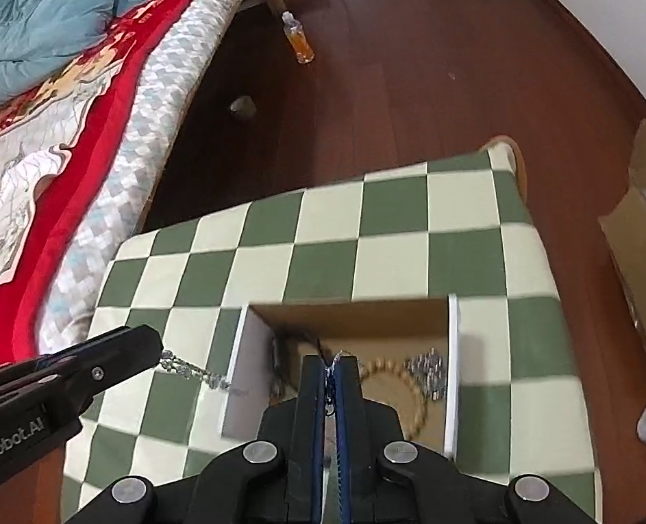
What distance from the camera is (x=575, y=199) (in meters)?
0.85

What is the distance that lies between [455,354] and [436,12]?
1666 millimetres

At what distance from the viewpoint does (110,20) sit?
1479 millimetres

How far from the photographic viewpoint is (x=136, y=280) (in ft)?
1.75

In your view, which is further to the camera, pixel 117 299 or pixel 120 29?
pixel 120 29

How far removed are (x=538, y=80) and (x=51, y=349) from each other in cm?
138.1

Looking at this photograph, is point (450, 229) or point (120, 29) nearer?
point (450, 229)

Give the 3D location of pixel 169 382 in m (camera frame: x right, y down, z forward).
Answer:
(-0.167, 0.131, 0.427)

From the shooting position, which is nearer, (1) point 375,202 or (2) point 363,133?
(1) point 375,202

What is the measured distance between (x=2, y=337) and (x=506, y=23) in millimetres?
1749

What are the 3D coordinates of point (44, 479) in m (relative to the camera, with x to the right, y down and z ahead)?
(-0.818, 0.636, 0.917)

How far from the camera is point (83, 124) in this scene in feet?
2.62

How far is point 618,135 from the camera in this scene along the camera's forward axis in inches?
35.18

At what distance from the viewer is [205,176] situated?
4.398 feet

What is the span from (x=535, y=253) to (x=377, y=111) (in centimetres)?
97.8

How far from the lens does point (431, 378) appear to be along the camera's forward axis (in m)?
0.34

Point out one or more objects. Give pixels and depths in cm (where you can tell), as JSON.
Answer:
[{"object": "box", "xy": [351, 309], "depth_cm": 33.9}, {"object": "wooden bead bracelet", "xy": [400, 383]}]

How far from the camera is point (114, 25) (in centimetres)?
144.9
